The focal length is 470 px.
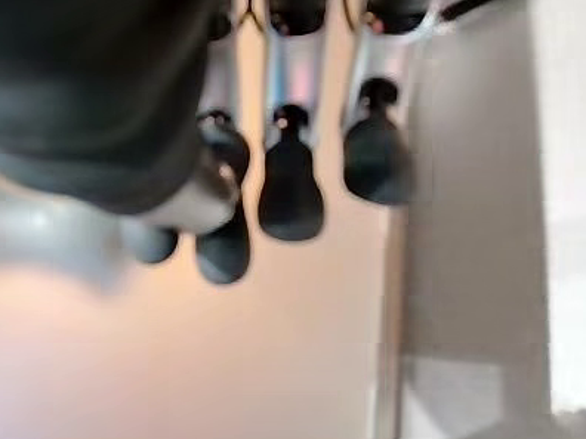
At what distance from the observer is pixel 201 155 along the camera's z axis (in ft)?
0.301

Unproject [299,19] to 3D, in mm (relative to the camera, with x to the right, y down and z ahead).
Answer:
(1, -52, 126)

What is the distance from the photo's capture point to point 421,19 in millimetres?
119

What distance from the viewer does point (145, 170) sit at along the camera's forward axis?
75 mm

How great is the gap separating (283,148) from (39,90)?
9.1 cm

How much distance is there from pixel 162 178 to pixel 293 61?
68 mm

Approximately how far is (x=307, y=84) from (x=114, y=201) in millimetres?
77

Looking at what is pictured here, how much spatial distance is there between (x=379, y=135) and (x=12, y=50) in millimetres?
98

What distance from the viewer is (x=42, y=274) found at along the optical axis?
25.0 centimetres

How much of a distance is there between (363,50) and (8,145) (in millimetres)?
93

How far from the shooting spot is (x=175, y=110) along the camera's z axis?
0.225 feet

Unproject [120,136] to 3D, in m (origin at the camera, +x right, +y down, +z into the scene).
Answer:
(-0.024, -0.012, 0.063)

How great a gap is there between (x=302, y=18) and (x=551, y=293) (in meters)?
0.699

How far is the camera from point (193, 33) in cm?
6.5

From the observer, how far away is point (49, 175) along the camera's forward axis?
0.068 m

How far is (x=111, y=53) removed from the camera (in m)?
0.055

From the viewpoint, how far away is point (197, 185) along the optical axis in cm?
9.5

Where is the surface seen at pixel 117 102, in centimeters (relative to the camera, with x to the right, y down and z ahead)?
(-2.2, -1.5, 5.8)
